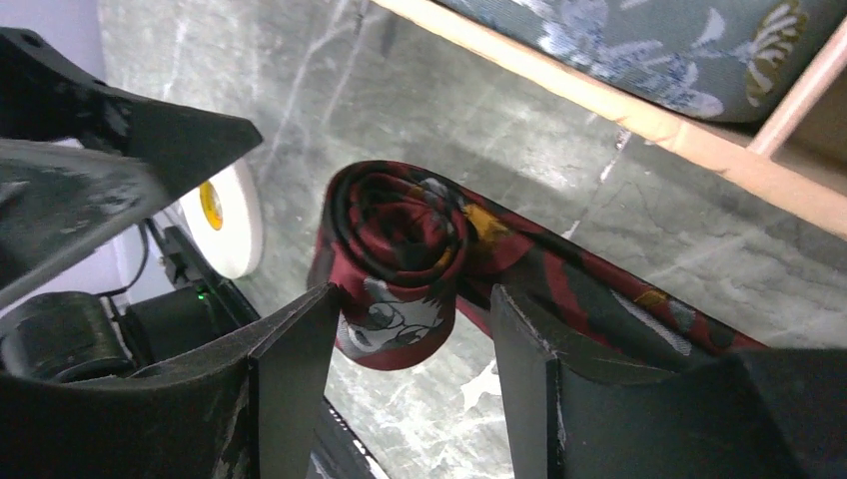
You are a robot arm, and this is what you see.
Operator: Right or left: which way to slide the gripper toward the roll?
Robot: I'd say left.
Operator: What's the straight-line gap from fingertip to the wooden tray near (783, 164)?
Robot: The fingertips are 4.1 inches from the wooden tray.
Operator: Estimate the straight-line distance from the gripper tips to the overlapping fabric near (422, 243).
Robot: Close to 0.7 inches.
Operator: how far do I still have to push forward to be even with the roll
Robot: 5.4 inches in the pointing direction.
